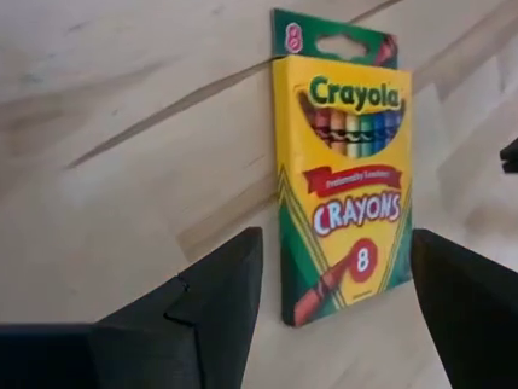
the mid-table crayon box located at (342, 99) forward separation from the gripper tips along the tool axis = 5.2 cm
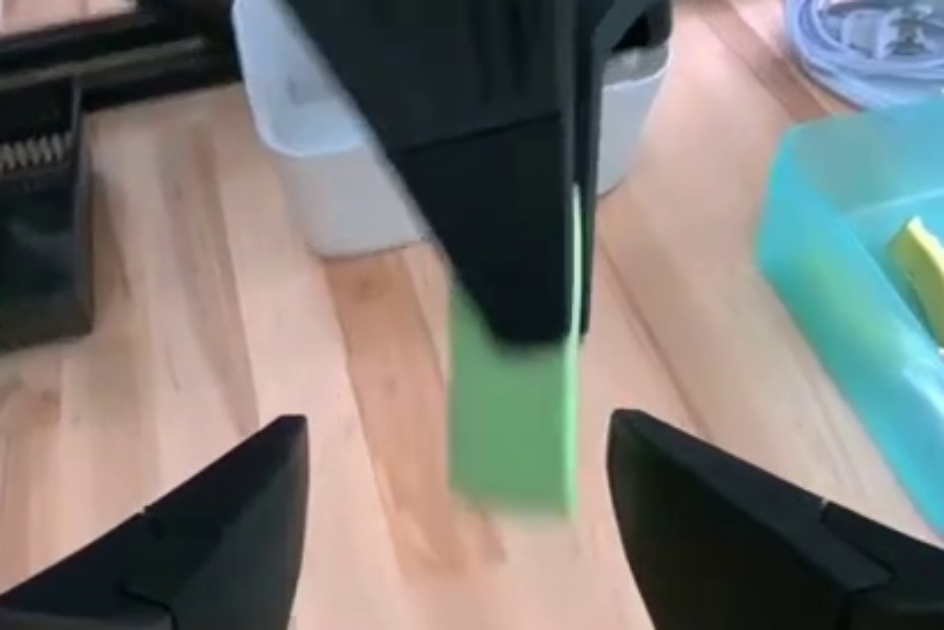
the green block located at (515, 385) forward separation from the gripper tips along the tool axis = 1.6 cm
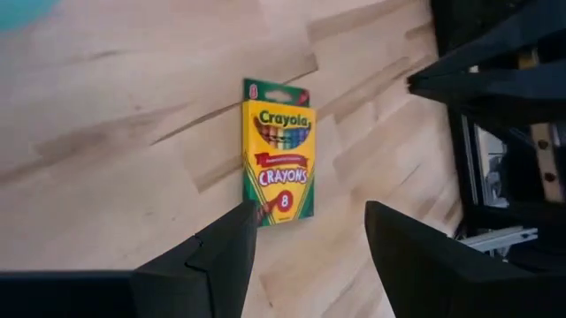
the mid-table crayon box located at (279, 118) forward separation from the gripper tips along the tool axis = 12.9 cm
